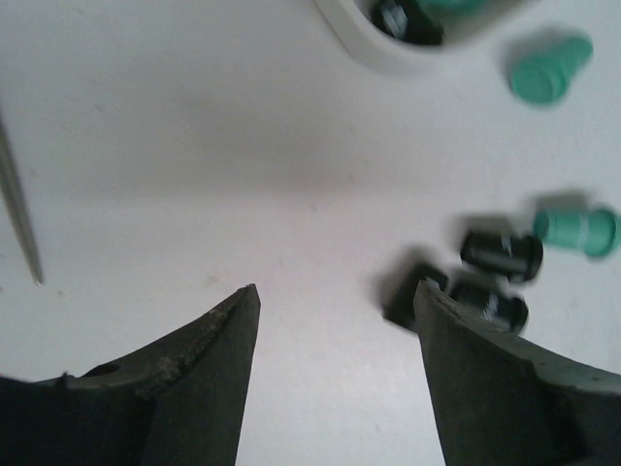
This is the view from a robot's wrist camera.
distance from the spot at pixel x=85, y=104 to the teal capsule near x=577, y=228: 32.1 cm
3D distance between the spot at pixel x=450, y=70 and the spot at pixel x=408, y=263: 13.2 cm
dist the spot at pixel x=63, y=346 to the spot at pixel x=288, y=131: 20.7 cm
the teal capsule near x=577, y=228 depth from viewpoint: 23.8 cm
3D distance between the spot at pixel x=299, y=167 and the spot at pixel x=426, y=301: 14.5 cm
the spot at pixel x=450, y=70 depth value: 25.1 cm
